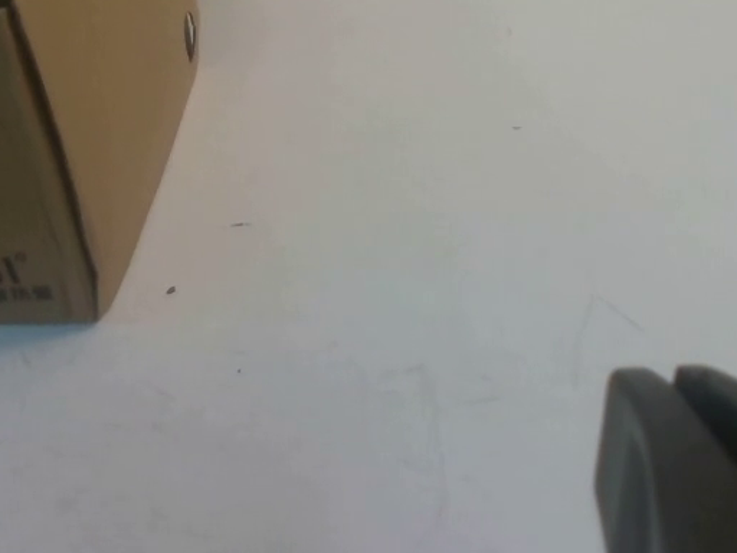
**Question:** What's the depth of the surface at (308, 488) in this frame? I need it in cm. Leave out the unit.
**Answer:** 26.4

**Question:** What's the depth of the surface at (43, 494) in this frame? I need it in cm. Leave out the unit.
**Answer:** 26.4

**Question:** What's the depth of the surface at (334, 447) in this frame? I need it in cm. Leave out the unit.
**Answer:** 27.5

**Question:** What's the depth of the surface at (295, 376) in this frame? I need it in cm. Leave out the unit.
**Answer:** 29.8

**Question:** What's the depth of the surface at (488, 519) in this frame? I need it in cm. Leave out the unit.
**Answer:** 25.5

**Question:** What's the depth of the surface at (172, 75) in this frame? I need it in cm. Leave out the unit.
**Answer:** 39.1

